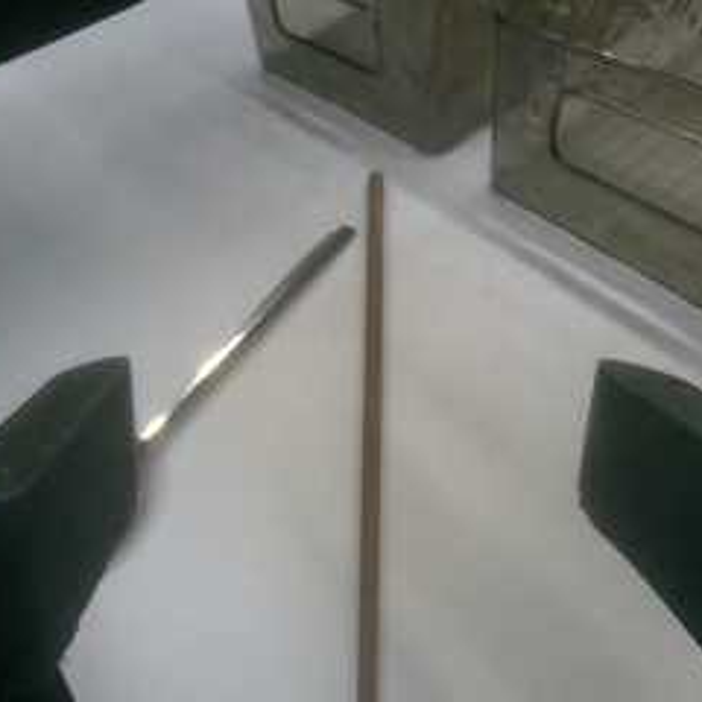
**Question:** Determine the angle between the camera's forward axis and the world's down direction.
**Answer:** 38 degrees

